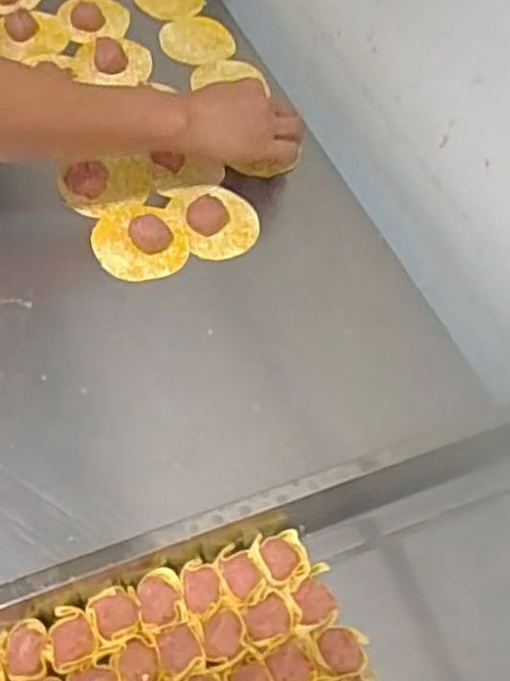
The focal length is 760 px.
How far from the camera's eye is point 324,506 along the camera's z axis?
0.525 metres

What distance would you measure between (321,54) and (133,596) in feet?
1.961

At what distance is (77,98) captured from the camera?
1.778 ft

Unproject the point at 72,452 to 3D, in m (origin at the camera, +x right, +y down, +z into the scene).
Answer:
(-0.133, 0.080, 0.539)

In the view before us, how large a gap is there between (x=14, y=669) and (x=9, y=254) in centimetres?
33.7

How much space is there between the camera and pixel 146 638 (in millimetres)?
457

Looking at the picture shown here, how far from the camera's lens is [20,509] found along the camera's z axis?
0.511m

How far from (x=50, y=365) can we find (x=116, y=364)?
5.1cm

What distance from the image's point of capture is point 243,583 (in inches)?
19.32

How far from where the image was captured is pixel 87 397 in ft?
1.851

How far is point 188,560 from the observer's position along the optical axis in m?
0.488

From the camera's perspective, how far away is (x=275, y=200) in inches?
28.38

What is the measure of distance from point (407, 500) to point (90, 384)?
24.4 cm

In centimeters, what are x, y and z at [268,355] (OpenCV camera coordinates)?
(0.8, 1.1, 61.8)

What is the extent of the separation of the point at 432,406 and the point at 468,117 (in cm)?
23.8

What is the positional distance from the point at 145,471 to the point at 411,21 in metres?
0.450

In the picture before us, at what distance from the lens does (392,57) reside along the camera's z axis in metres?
0.711

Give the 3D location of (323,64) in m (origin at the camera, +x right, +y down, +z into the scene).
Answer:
(0.069, -0.292, 0.819)
